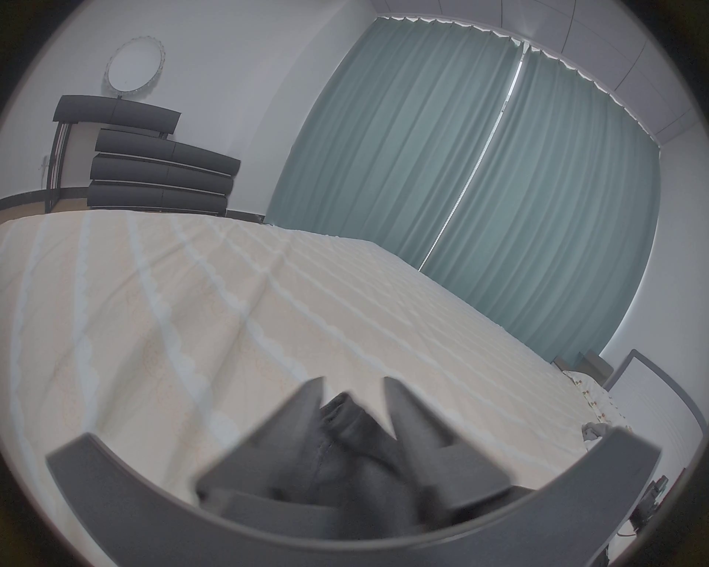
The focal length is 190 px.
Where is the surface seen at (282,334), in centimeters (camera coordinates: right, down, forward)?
(-7.3, 5.2, 18.5)

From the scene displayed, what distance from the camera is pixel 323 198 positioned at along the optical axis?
1684 mm

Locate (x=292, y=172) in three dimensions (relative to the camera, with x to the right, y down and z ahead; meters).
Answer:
(-0.644, -1.171, 1.789)

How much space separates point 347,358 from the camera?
0.20m

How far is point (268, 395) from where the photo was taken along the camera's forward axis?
123 millimetres

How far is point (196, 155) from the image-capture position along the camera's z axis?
1.01 metres

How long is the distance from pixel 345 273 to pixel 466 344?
1.103 ft

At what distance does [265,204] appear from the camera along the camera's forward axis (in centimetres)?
195.2

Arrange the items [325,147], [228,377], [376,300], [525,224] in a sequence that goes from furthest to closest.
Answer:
[325,147], [525,224], [376,300], [228,377]

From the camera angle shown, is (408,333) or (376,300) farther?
(376,300)

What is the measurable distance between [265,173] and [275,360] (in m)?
2.12

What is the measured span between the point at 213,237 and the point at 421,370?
39.0 centimetres

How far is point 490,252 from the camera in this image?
3.667 ft

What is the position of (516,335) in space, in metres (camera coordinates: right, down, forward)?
(1.163, 0.371, 1.094)

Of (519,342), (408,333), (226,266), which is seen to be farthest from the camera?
(519,342)

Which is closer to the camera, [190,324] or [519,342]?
[190,324]

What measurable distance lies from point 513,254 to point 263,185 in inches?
90.88

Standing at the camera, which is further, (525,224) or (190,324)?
(525,224)

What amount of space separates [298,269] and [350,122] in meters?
1.80

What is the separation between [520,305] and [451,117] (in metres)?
1.46

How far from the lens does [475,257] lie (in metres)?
1.17

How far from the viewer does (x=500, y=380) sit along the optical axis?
316 millimetres

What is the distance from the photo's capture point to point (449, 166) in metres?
1.16
